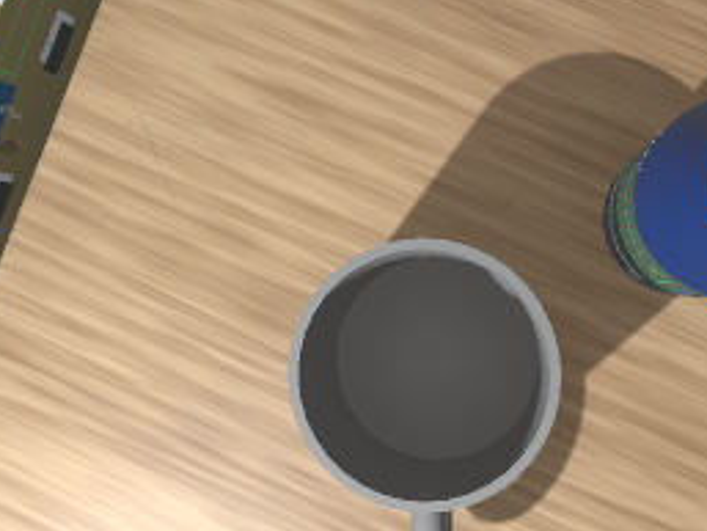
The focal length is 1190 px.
depth reading for the point at (482, 403) (inches) ... 16.3
depth at the mug near (425, 386) (inches) ... 16.4
the point at (460, 293) range from camera (inches) ... 16.3
the point at (686, 403) distance from lens (inches) ... 16.1
the point at (20, 182) z distance from camera (inches) ... 16.9
the mug near (425, 386) to the point at (460, 293) dist (inches) ... 1.4
the point at (199, 372) distance to camera (inches) ... 16.9
